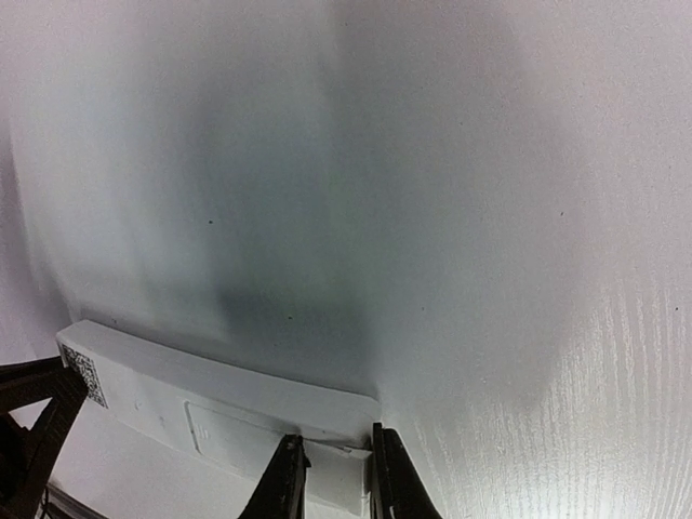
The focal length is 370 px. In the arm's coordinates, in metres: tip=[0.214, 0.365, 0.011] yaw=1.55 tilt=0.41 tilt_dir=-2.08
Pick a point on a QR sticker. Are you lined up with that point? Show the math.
QR sticker: at (80, 362)
Going straight down, the gripper lands at: (336, 449)
Gap right in the picture ≈ -0.116 m
Gap up in the picture ≈ 0.000 m
Picture right, in the arm's axes = (cos(yaw), sin(yaw)) = (cos(1.55), sin(1.55)) = (0.021, 1.000)
Picture up, in the arm's axes = (-sin(yaw), cos(yaw)) = (-1.000, 0.021)
Move = gap right × picture right + gap up × picture up = -0.116 × (0.021, 1.000) + 0.000 × (-1.000, 0.021) = (-0.002, -0.116) m
New position = tip + move = (0.214, 0.365) + (-0.002, -0.116) = (0.212, 0.249) m
Distance to move = √((-0.002)² + (-0.116)²) = 0.116 m
Lined up (within 0.02 m)? 0.116 ≥ 0.02, so no
